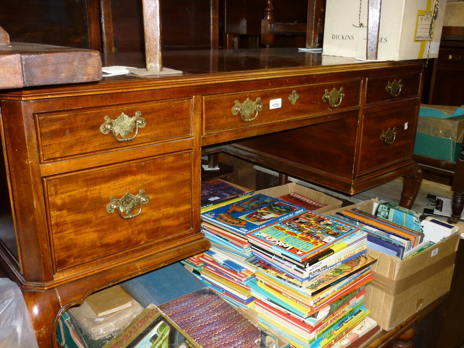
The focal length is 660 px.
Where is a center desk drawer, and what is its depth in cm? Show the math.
Position in the image: (276, 104)
Opposite edges: (203, 117), (358, 92)
Size in the image = sqrt((358 - 203)**2 + (117 - 92)**2) = 157 px
Actual size ~ 44.4 cm
Distance from the camera = focal length * actual size / size in the image = 660 * 44.4 / 157 = 186.6 cm
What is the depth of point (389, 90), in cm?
227.9
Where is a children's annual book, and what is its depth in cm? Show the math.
Position in the image: (302, 235)
Opposite edges: (249, 241), (363, 232)
Size in the image = sqrt((363 - 249)**2 + (241 - 232)**2) = 114 px
Actual size ~ 33.4 cm
Distance from the camera = focal length * actual size / size in the image = 660 * 33.4 / 114 = 193.4 cm
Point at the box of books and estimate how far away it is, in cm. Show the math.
Position in the image: (406, 276)
Opposite edges: (369, 309), (458, 233)
Size in the image = sqrt((458 - 369)**2 + (309 - 233)**2) = 117 px
Actual size ~ 35.9 cm
Distance from the camera = focal length * actual size / size in the image = 660 * 35.9 / 117 = 202.5 cm
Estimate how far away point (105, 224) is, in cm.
159.4
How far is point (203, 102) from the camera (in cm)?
169.2
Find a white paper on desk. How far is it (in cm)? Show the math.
Position in the image: (115, 70)
Opposite edges: (101, 70), (131, 68)
Size in the image = sqrt((131 - 101)**2 + (70 - 68)**2) = 30 px
Actual size ~ 7.4 cm
Distance from the camera = focal length * actual size / size in the image = 660 * 7.4 / 30 = 162.8 cm
